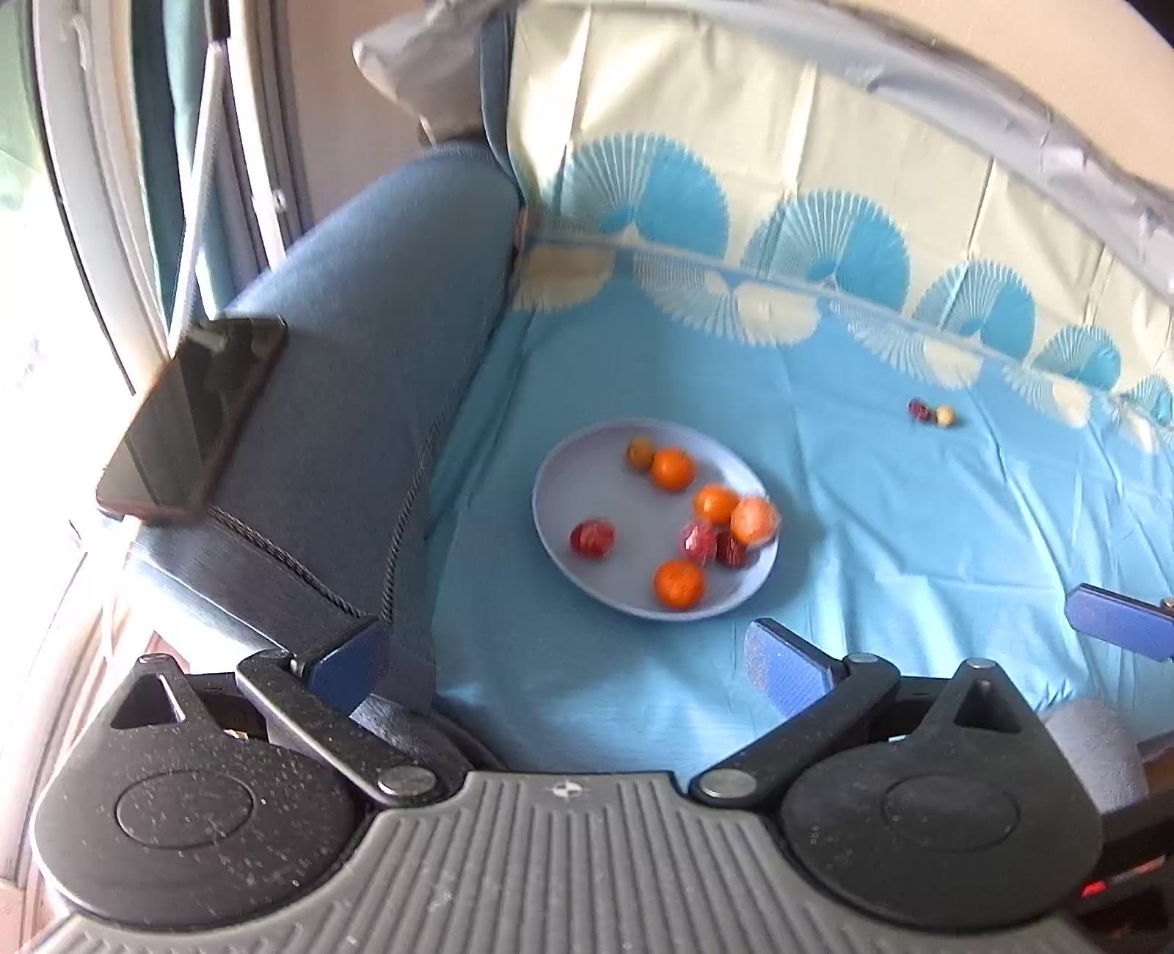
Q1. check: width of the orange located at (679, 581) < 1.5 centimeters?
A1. no

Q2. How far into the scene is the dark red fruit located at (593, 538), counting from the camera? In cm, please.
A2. Estimated at 39.1 centimeters.

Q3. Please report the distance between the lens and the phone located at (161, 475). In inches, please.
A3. The depth is 8.5 inches.

